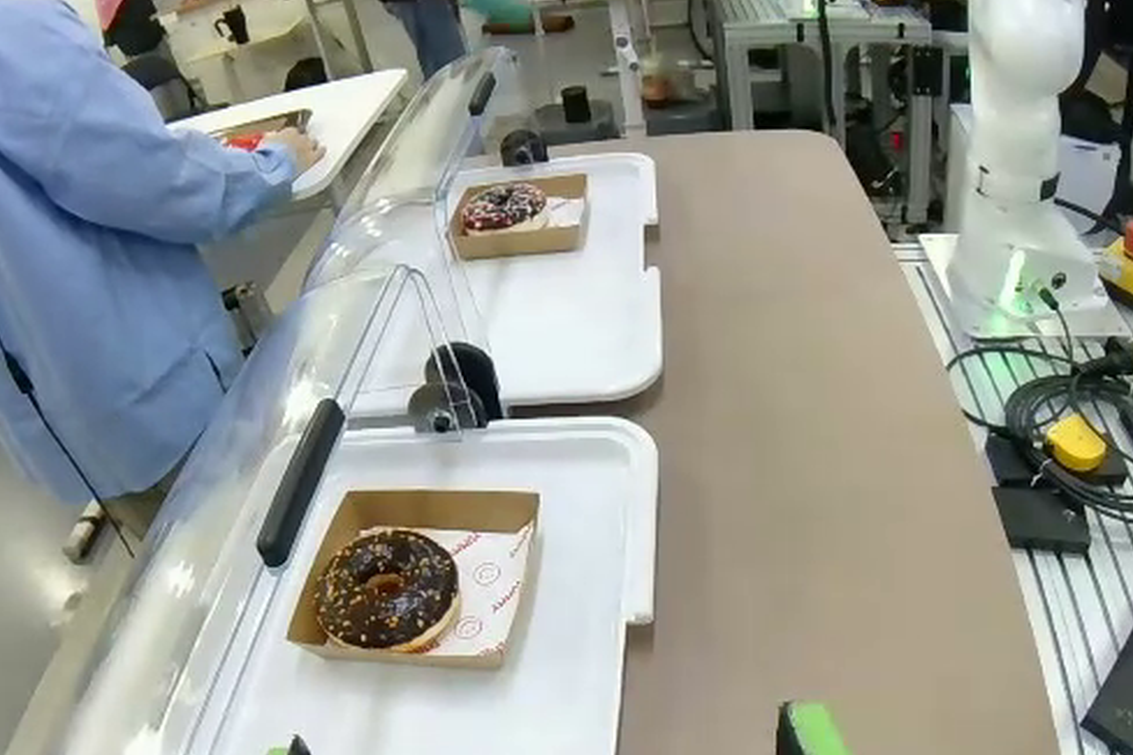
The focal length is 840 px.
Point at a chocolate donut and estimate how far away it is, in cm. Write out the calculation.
Location: (388, 589)
Endpoints: (316, 591), (457, 591)
Size in the image = 457 - 316 = 141 px
Physical size ≈ 9.4 cm
Depth = focal length * physical size / size in the image = 840 * 9.4 / 141 = 56.0 cm
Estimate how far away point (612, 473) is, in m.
0.61
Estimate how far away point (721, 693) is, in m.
0.48
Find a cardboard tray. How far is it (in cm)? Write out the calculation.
Location: (480, 510)
Endpoints: (311, 567), (530, 582)
Size in the image = sqrt((530 - 311)^2 + (582 - 567)^2) = 220 px
Physical size ≈ 14.9 cm
Depth = focal length * physical size / size in the image = 840 * 14.9 / 220 = 56.9 cm
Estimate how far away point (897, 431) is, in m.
0.62
